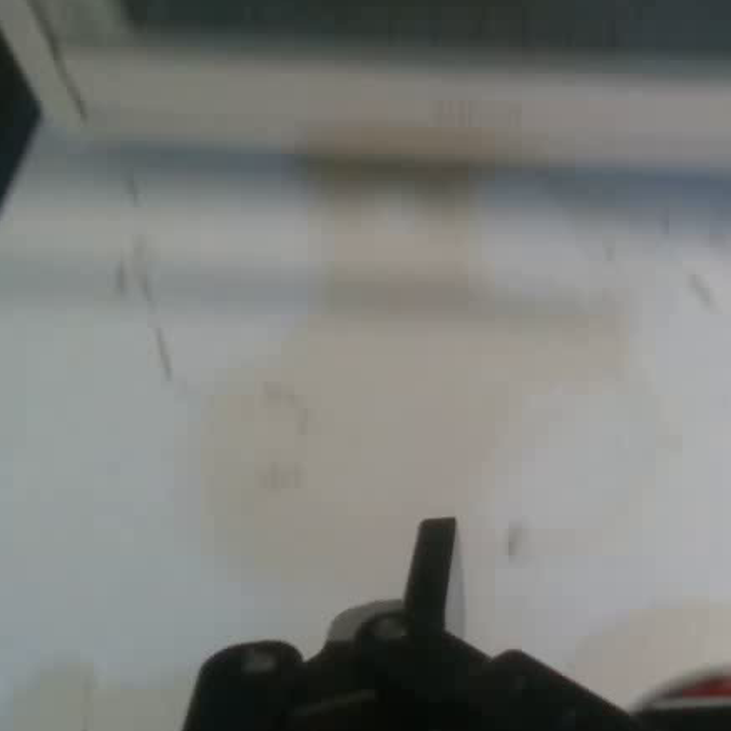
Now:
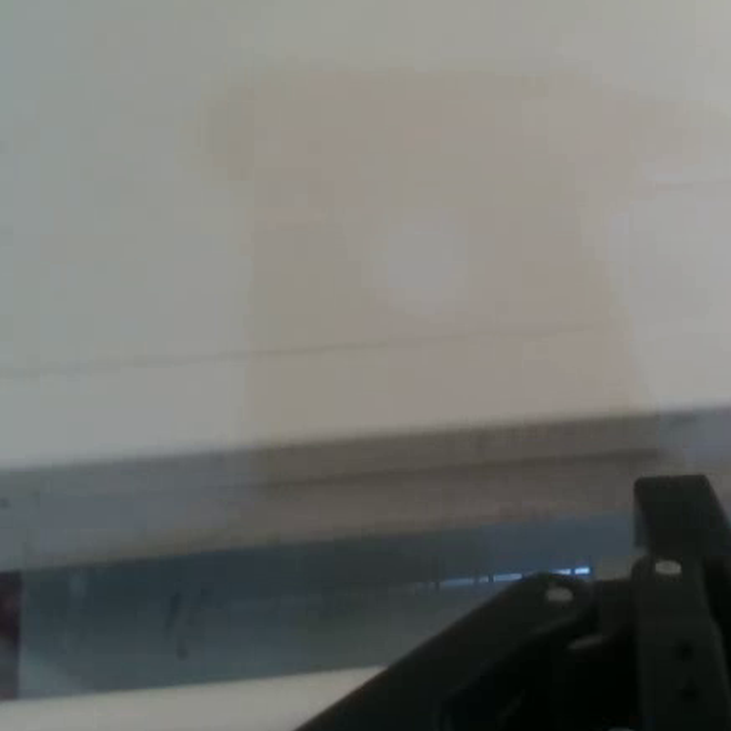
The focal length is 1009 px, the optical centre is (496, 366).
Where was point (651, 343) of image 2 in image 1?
out of view
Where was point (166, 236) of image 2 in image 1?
out of view
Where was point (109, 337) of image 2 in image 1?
out of view
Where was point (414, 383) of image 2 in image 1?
out of view
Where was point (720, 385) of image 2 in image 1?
out of view
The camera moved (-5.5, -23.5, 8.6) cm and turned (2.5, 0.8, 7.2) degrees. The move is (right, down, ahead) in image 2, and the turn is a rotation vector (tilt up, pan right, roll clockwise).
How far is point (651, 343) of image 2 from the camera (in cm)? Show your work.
In image 1: out of view, so can't triangulate
Depth ≈ 20.1 cm
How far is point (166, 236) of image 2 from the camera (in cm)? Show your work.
In image 1: out of view, so can't triangulate
Depth ≈ 21.5 cm
